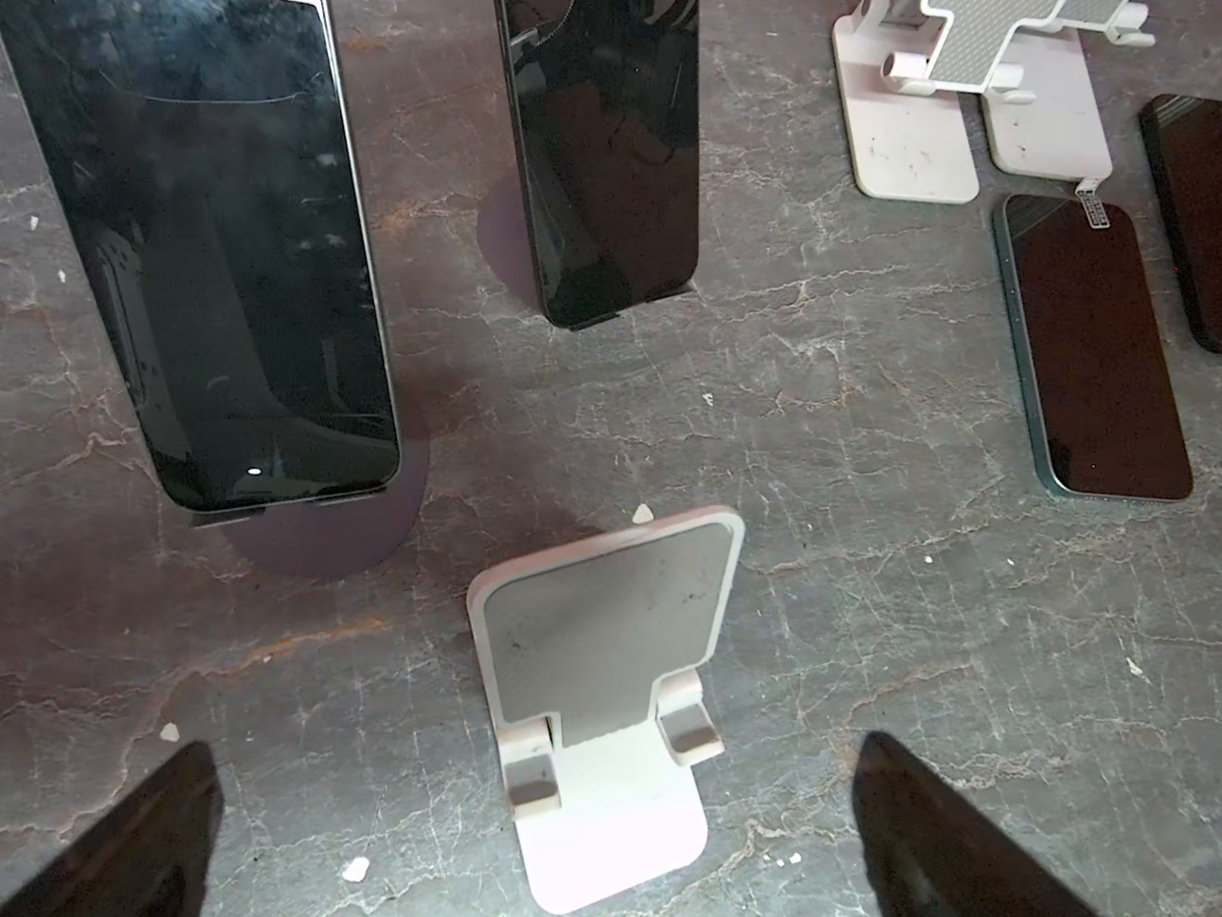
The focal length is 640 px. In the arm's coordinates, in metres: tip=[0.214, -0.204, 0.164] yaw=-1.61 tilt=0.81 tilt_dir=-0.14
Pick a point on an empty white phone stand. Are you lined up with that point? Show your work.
Empty white phone stand: at (603, 700)
Spot straight below the gripper: (497, 722)
Gap right in the image: about 0.031 m
Gap up in the image: about 0.004 m
Image right, in the arm's axes = (cos(yaw), sin(yaw)) = (cos(-1.61), sin(-1.61)) = (-0.039, -0.999)
Image up, in the arm's axes = (-sin(yaw), cos(yaw)) = (0.999, -0.039)
Move = gap right * image right + gap up * image up = 0.031 * (-0.039, -0.999) + 0.004 * (0.999, -0.039) = (0.003, -0.031) m
Target = tip + move = (0.214, -0.204) + (0.003, -0.031) = (0.217, -0.235) m
Distance to move = sqrt(0.003^2 + (-0.031)^2) = 0.031 m
Lined up (within 0.02 m)? 0.031 >= 0.02, so no
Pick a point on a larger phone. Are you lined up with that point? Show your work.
Larger phone: at (185, 179)
Spot straight below the gripper: (497, 722)
Gap right in the image: about -0.081 m
Gap up in the image: about 0.118 m
Image right, in the arm's axes = (cos(yaw), sin(yaw)) = (cos(-1.61), sin(-1.61)) = (-0.039, -0.999)
Image up, in the arm's axes = (-sin(yaw), cos(yaw)) = (0.999, -0.039)
Move = gap right * image right + gap up * image up = -0.081 * (-0.039, -0.999) + 0.118 * (0.999, -0.039) = (0.121, 0.076) m
Target = tip + move = (0.214, -0.204) + (0.121, 0.076) = (0.335, -0.128) m
Distance to move = sqrt(0.121^2 + 0.076^2) = 0.143 m
Lined up (within 0.02 m)? 0.143 >= 0.02, so no
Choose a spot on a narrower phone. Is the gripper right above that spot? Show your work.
Narrower phone: at (603, 92)
Spot straight below the gripper: (497, 722)
Gap right in the image: about 0.033 m
Gap up in the image: about 0.185 m
Image right, in the arm's axes = (cos(yaw), sin(yaw)) = (cos(-1.61), sin(-1.61)) = (-0.039, -0.999)
Image up, in the arm's axes = (-sin(yaw), cos(yaw)) = (0.999, -0.039)
Move = gap right * image right + gap up * image up = 0.033 * (-0.039, -0.999) + 0.185 * (0.999, -0.039) = (0.184, -0.040) m
Target = tip + move = (0.214, -0.204) + (0.184, -0.040) = (0.398, -0.244) m
Distance to move = sqrt(0.184^2 + (-0.040)^2) = 0.188 m
Lined up (within 0.02 m)? 0.188 >= 0.02, so no
